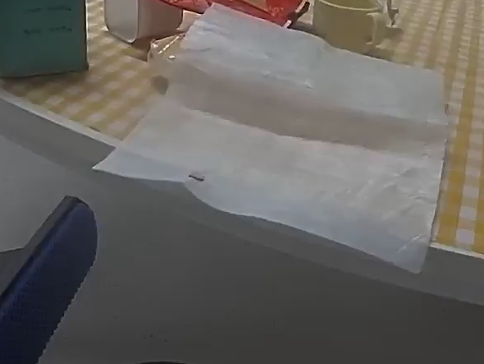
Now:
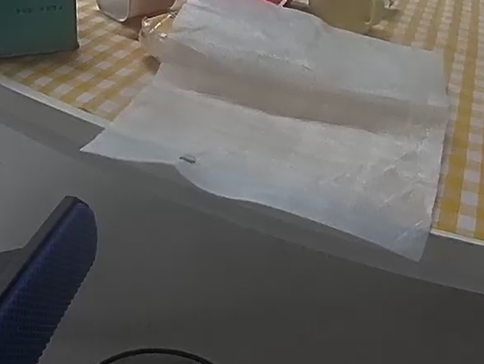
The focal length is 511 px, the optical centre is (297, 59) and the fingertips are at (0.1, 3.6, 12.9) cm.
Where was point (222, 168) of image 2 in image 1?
[228, 185]
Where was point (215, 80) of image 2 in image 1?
[221, 100]
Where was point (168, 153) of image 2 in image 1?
[177, 171]
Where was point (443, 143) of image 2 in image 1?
[443, 159]
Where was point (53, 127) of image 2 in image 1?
[65, 146]
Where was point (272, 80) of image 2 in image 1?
[276, 100]
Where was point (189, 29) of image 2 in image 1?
[196, 51]
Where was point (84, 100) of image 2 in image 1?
[94, 120]
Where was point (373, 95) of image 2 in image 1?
[374, 114]
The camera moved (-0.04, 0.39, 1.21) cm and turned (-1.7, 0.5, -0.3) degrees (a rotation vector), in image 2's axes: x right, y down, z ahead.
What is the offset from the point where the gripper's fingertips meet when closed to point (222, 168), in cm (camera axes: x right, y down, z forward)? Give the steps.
In image 1: (228, 185)
Lens distortion: small
Corrected for the turn = (228, 185) rotated by (1.7, -0.5, 0.3) degrees = (223, 169)
Shift in x = 223 - 222 = 1 px, too small to triangulate
Depth by eye: about 28.2 cm
Right of the camera: about -4.3 cm
Down from the camera: about 6.1 cm
From the fingertips = (right, down, depth) - fingertips = (-4.3, 6.1, 28.2) - (0.1, 3.6, 12.9) = (-4.4, 2.5, 15.3) cm
Between the fingers? no
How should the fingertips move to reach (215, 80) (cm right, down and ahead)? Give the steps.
In image 1: (221, 100)
Lens distortion: small
Corrected for the turn = (221, 100) rotated by (1.7, -0.5, 0.3) degrees = (216, 84)
Shift in y = 84 - 80 = 4 px, too small to triangulate
Depth by eye: about 36.0 cm
Right of the camera = (x - centre x) * depth / focal length = (215 - 297) * 36.0 / 511 = -5.8 cm
Down from the camera = (y - centre y) * depth / focal length = (80 - 59) * 36.0 / 511 = 1.5 cm
From the fingertips = (right, down, depth) - fingertips = (-5.8, 1.5, 36.0) - (0.1, 3.6, 12.9) = (-5.9, -2.1, 23.1) cm
Between the fingers? no
